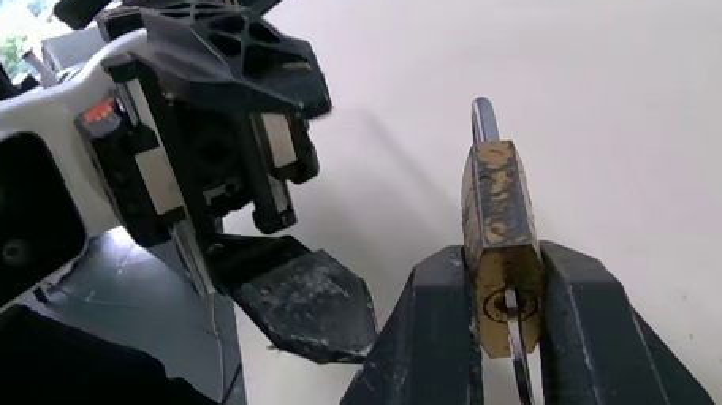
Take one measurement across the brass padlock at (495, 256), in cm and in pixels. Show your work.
Actual size ≈ 1.1 cm
Edge pixels: (465, 261), (541, 251)
Size in the image = √((541 - 465)² + (261 - 251)²) = 77 px
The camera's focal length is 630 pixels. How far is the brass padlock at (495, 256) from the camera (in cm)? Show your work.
Distance = focal length × actual size / size in the image = 630 × 1.1 / 77 = 9.0 cm
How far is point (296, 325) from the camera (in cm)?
17.7
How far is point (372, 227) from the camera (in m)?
0.312
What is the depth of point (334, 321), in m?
0.177
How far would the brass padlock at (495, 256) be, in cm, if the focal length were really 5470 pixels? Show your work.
Distance = focal length × actual size / size in the image = 5470 × 1.1 / 77 = 78.1 cm
